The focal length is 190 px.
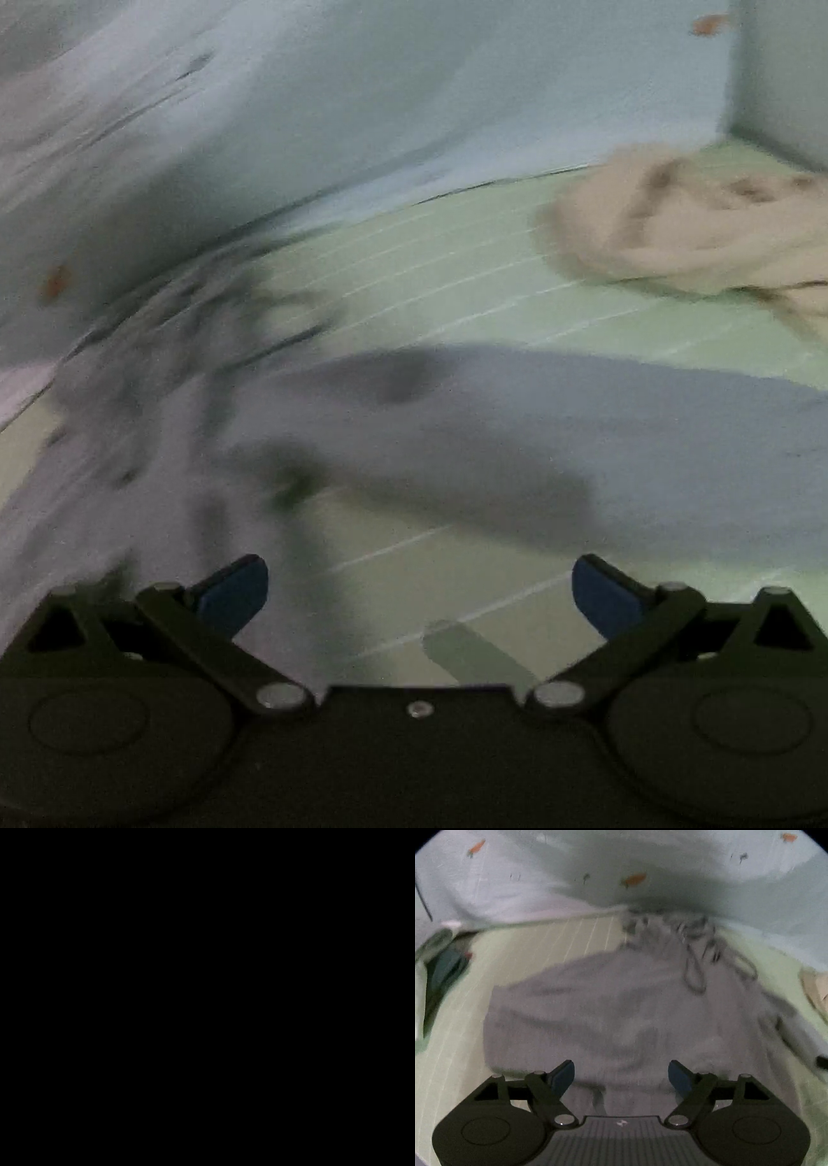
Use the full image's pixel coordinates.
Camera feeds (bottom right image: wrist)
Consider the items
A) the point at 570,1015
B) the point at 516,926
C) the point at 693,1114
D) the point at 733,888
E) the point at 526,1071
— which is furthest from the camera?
the point at 516,926

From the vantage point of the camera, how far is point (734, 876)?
310 mm

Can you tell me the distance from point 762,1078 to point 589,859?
53.2 centimetres

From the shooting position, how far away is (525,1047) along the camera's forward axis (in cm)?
21.1

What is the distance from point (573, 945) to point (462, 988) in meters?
0.257

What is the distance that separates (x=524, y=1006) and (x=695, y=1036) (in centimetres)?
24.7

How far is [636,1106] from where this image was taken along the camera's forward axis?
0.177 m

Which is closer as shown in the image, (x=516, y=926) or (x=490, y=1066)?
(x=490, y=1066)

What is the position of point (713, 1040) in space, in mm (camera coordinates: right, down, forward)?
(120, 33, 234)

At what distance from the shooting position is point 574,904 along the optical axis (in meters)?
0.437

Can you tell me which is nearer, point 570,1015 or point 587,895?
point 570,1015

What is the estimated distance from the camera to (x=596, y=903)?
44.4 centimetres

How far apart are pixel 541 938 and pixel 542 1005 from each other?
0.211 meters

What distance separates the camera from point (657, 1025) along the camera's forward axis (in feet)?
0.779

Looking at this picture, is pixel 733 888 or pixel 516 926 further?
pixel 516 926

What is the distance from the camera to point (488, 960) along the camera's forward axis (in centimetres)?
34.0

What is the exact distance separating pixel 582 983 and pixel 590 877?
288mm

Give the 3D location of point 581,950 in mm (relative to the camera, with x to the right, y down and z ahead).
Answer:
(-82, -127, 359)

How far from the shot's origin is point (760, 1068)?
0.704ft

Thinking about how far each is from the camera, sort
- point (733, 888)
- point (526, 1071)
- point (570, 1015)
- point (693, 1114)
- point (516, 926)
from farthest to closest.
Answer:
point (516, 926) > point (733, 888) > point (570, 1015) > point (526, 1071) > point (693, 1114)

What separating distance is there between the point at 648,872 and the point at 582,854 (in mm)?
158

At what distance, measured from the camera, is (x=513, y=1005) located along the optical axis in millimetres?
267

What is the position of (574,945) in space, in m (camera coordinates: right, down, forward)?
(-0.099, -0.142, 0.368)
